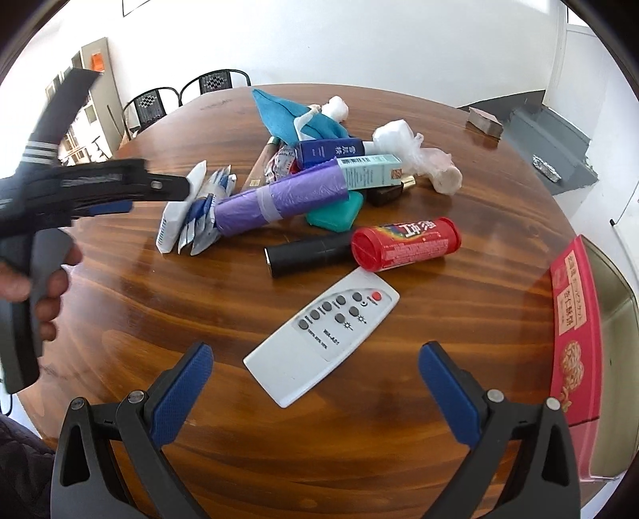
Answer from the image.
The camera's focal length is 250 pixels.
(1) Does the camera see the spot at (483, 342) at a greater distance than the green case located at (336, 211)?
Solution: no
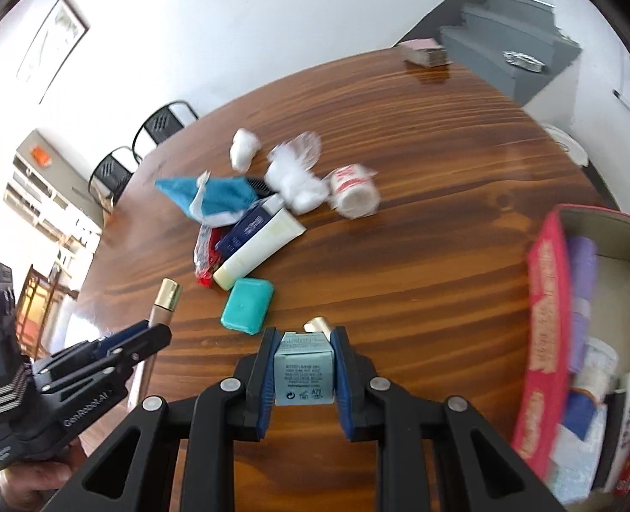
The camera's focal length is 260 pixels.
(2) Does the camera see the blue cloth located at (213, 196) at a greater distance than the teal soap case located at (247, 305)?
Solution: yes
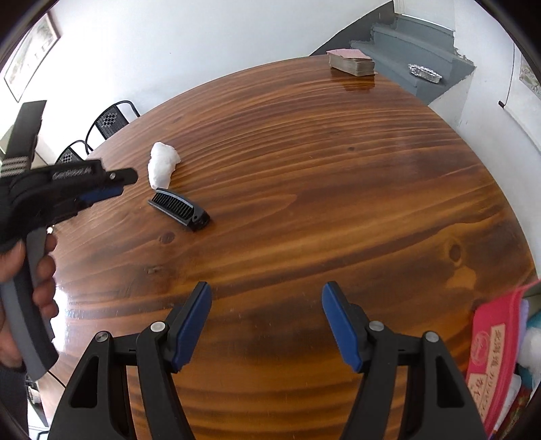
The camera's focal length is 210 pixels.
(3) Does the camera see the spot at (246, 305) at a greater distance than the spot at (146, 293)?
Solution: no
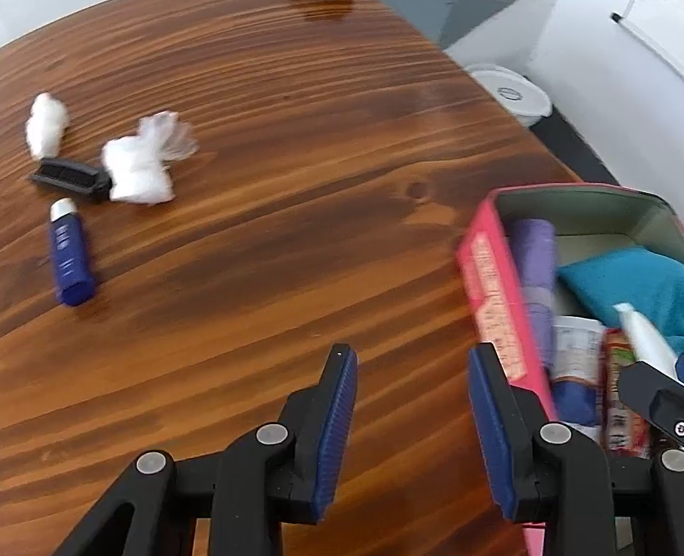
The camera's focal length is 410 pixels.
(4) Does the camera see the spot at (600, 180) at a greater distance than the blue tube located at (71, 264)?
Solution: yes
